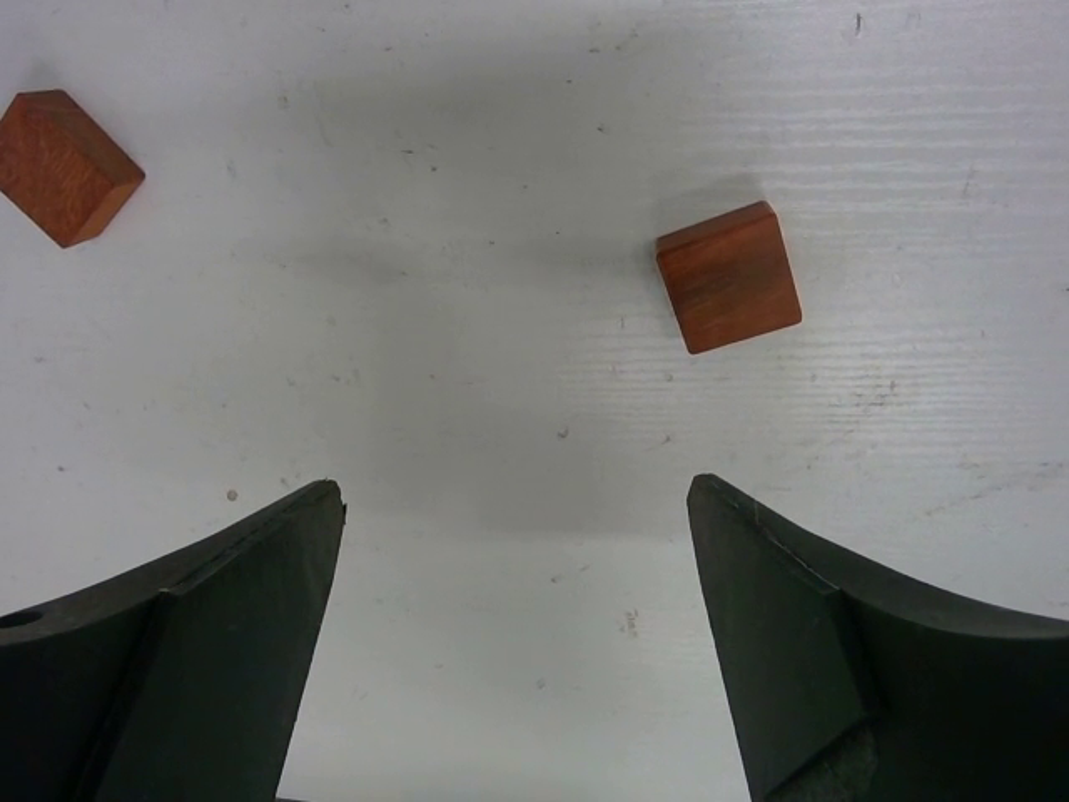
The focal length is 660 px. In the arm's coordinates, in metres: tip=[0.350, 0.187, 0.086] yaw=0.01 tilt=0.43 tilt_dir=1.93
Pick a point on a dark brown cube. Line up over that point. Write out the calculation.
Dark brown cube: at (69, 176)
Going straight down, the gripper lands at: (549, 382)
Error right in the image ≈ -0.128 m
Error up in the image ≈ 0.062 m
Image right, in the arm's axes = (cos(yaw), sin(yaw)) = (cos(0.01), sin(0.01)) = (1.000, 0.010)
Image up, in the arm's axes = (-sin(yaw), cos(yaw)) = (-0.010, 1.000)
Move = error right * image right + error up * image up = -0.128 * (1.000, 0.010) + 0.062 * (-0.010, 1.000) = (-0.129, 0.061) m
Goal = tip + move = (0.350, 0.187) + (-0.129, 0.061) = (0.221, 0.248) m
Length of the move = sqrt((-0.129)^2 + 0.061^2) = 0.143 m
Lined up before moving (within 0.02 m)? 0.143 >= 0.02, so no
